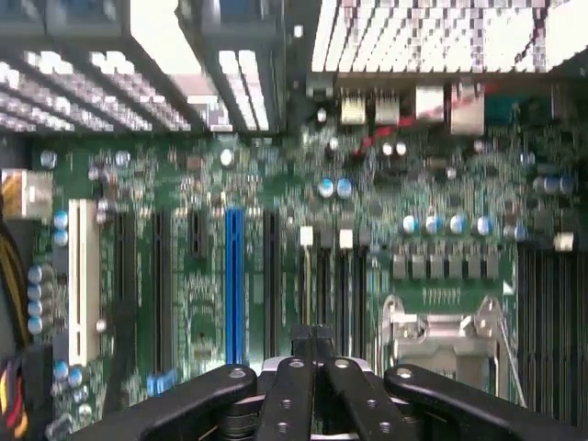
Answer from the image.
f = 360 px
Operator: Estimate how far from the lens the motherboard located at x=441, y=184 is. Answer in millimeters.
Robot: 204 millimeters
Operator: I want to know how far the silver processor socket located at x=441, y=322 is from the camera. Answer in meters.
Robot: 0.201 meters
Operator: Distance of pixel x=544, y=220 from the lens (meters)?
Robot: 0.201 meters
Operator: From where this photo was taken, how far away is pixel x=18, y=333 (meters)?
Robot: 0.195 meters
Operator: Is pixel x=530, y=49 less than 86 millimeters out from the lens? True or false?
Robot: false
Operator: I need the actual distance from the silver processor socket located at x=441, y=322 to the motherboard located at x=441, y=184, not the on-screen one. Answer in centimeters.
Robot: 7.8 centimeters
